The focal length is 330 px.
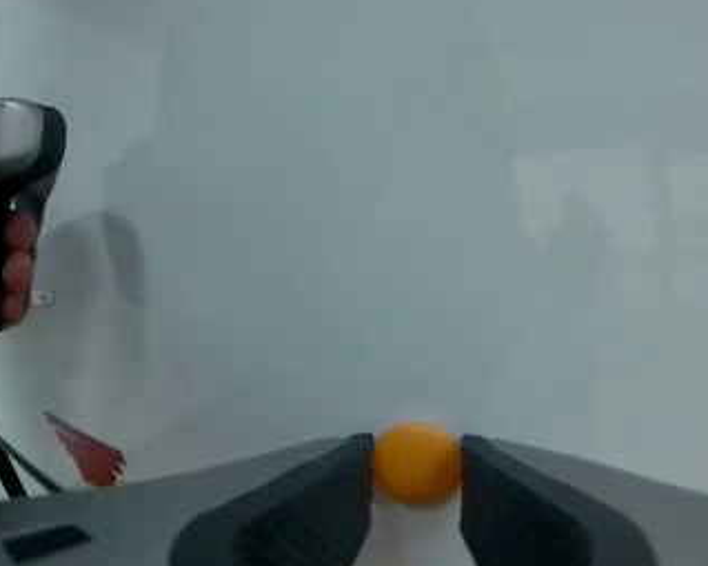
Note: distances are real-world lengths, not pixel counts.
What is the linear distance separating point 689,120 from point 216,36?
19.5cm

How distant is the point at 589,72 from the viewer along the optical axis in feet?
0.28

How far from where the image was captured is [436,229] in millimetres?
106

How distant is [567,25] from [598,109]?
0.150ft

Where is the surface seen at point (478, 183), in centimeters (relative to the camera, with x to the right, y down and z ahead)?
(4.0, -3.3, 10.0)

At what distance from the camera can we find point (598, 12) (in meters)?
0.09

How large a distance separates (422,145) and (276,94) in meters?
0.06

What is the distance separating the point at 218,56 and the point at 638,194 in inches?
6.84

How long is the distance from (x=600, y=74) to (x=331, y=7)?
104mm

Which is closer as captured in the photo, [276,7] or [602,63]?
[602,63]

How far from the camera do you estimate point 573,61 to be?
0.09 m

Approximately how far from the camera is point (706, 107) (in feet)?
0.24

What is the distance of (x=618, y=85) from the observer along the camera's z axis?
0.265 ft

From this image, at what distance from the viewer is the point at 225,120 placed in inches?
5.05

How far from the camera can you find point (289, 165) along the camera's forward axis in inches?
4.74

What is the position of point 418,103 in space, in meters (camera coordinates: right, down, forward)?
(0.020, -0.061, 0.103)

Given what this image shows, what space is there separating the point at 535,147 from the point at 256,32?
12.1cm

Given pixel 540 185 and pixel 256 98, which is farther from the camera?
pixel 256 98

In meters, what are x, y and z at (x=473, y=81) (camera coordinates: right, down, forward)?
(0.038, -0.068, 0.096)

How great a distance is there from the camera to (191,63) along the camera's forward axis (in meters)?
0.13

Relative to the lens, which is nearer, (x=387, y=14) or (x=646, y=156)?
(x=646, y=156)
